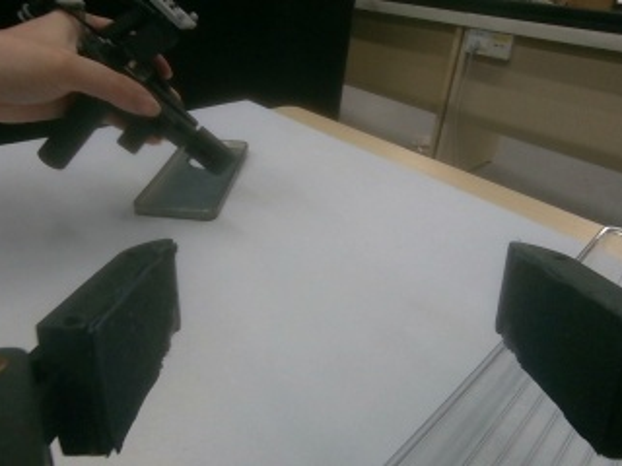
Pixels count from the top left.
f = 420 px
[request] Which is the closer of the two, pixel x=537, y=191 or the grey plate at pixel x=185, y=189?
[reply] grey plate at pixel x=185, y=189
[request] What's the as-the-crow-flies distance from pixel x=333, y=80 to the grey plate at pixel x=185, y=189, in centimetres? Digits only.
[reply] 124.3
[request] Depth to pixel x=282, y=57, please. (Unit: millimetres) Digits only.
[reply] 1558
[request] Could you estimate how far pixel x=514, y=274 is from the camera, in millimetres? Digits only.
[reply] 93
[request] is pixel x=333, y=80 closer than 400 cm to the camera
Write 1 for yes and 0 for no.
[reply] 1
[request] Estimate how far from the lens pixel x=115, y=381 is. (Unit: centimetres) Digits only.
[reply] 6.6
